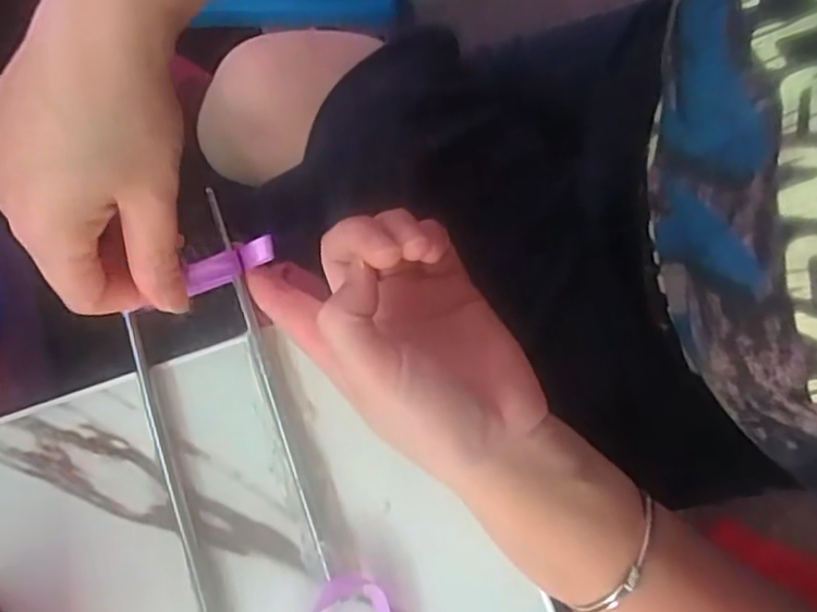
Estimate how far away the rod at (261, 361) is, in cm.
29.6
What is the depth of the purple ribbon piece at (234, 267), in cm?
30.2
